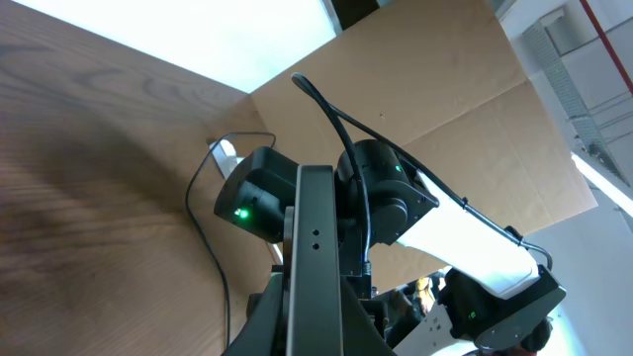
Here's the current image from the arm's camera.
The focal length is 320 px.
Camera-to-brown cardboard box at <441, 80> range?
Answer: roughly 38.3 inches
